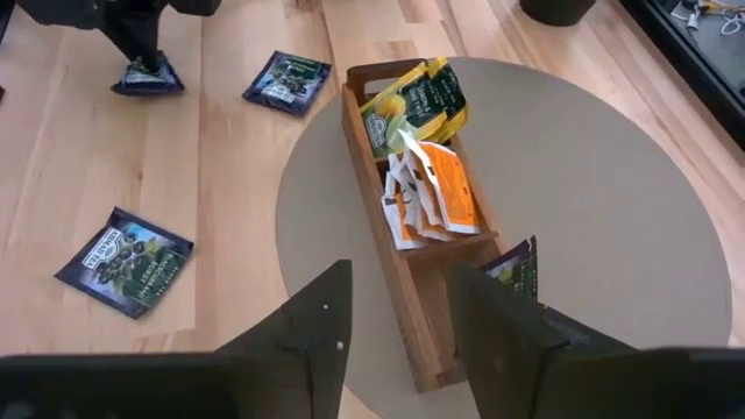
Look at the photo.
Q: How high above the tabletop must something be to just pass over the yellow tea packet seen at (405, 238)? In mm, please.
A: 60
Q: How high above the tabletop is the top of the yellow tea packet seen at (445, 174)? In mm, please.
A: 105
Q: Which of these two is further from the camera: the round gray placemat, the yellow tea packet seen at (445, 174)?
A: round gray placemat
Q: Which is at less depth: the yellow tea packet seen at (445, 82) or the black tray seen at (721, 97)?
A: yellow tea packet
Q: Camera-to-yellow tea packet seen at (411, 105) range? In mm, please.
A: 301
